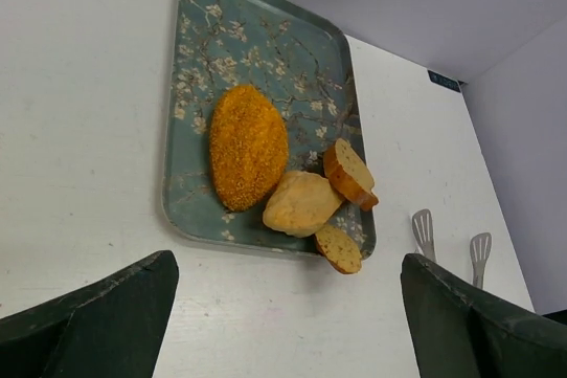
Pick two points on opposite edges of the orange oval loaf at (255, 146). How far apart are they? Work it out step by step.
Real size ~ 9.4 cm
Edge pixels: (209, 150), (286, 144)
Size in the image = sqrt((286 - 209)**2 + (150 - 144)**2) = 77 px
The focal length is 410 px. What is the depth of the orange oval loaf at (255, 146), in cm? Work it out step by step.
Distance = focal length * real size / size in the image = 410 * 9.4 / 77 = 50.1 cm
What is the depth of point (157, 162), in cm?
47.3
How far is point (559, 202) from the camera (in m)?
0.815
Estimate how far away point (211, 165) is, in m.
0.489
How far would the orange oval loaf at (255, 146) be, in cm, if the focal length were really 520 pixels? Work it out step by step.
Distance = focal length * real size / size in the image = 520 * 9.4 / 77 = 63.5 cm
